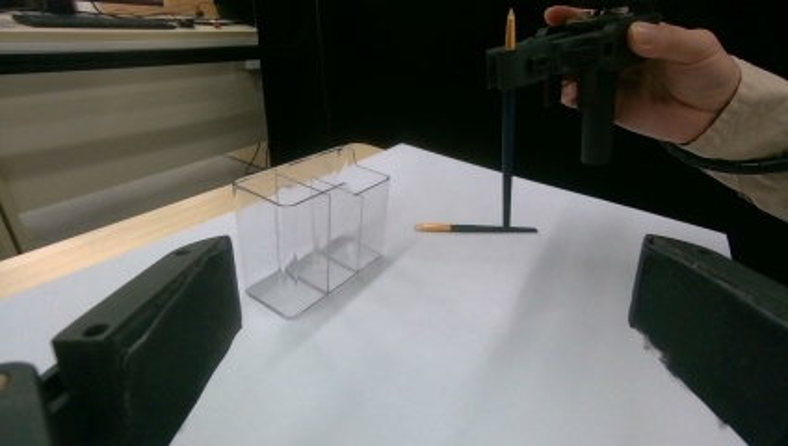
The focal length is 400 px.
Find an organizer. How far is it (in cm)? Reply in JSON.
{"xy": [313, 201], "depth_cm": 28.4}
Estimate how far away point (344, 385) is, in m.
0.265
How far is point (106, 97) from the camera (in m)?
1.311
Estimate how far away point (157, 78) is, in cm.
142.9
